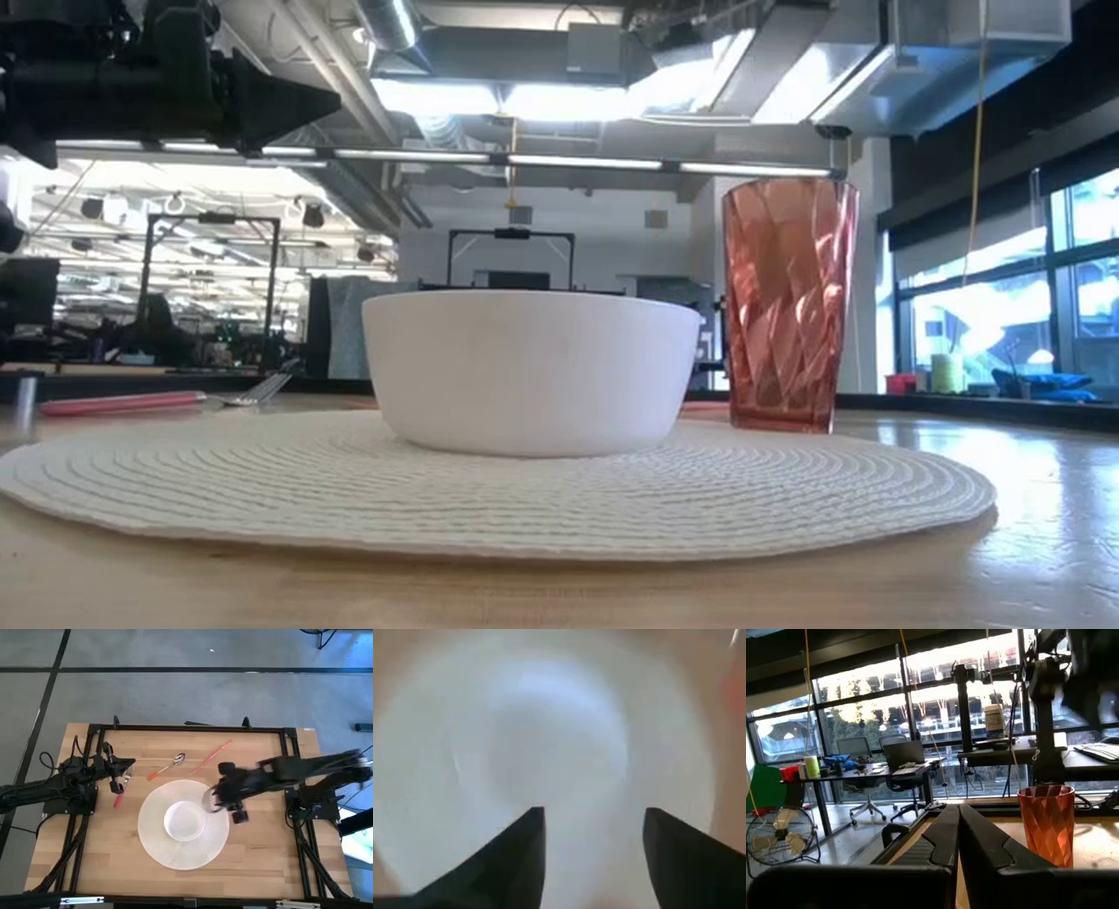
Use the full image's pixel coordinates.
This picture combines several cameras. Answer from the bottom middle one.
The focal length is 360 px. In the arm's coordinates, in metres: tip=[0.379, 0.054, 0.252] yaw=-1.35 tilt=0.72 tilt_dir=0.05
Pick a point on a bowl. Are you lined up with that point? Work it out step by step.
Bowl: at (537, 749)
Going straight down, the gripper lands at: (530, 877)
Error right in the image ≈ 0.005 m
Error up in the image ≈ 0.136 m
Image right, in the arm's axes = (cos(yaw), sin(yaw)) = (cos(-1.35), sin(-1.35)) = (0.219, -0.976)
Image up, in the arm's axes = (-sin(yaw), cos(yaw)) = (0.976, 0.219)
Move = error right * image right + error up * image up = 0.005 * (0.219, -0.976) + 0.136 * (0.976, 0.219) = (0.134, 0.025) m
Goal = tip + move = (0.379, 0.054) + (0.134, 0.025) = (0.513, 0.079) m
Length of the move = sqrt(0.134^2 + 0.025^2) = 0.136 m
Lined up (within 0.02 m)? 0.136 >= 0.02, so no
